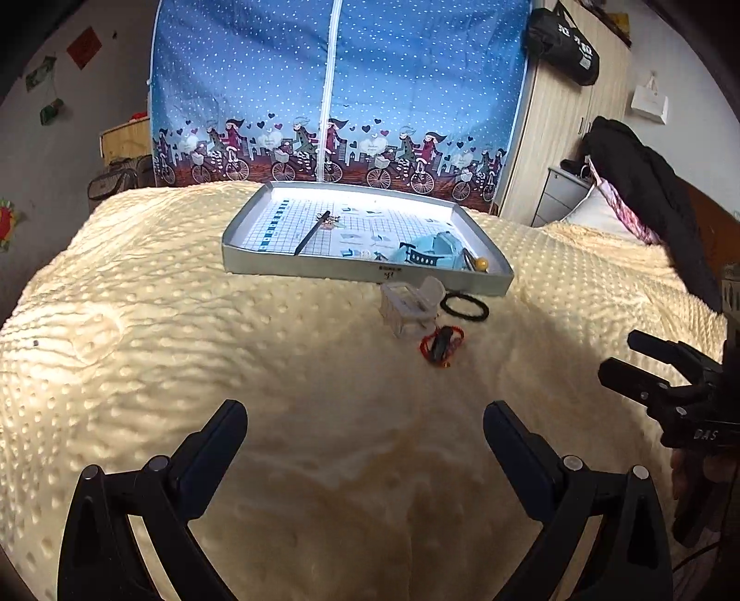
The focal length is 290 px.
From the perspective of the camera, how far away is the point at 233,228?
0.32 m

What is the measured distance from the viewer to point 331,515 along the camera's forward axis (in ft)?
0.34

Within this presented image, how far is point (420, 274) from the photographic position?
306 millimetres

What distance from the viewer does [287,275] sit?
29.3 centimetres

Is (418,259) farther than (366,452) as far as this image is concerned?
Yes

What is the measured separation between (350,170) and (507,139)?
70.8cm

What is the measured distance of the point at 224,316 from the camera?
22.1 cm

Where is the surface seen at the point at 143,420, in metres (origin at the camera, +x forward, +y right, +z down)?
(0.122, -0.131, 0.058)

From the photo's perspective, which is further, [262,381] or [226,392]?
[262,381]

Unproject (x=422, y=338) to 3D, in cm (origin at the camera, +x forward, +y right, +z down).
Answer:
(25.2, 5.1, 1.4)

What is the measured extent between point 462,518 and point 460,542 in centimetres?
1.4

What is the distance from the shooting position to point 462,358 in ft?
0.79

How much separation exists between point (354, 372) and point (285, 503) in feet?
0.38

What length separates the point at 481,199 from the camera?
113.4 centimetres

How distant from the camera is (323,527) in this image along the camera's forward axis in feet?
0.32

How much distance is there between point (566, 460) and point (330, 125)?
1087 millimetres

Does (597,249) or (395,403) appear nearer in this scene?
(395,403)

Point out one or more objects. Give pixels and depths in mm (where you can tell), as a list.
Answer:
- clear box (409, 308)
- cream blanket (231, 332): 211 mm
- grey tray (351, 270): 295 mm
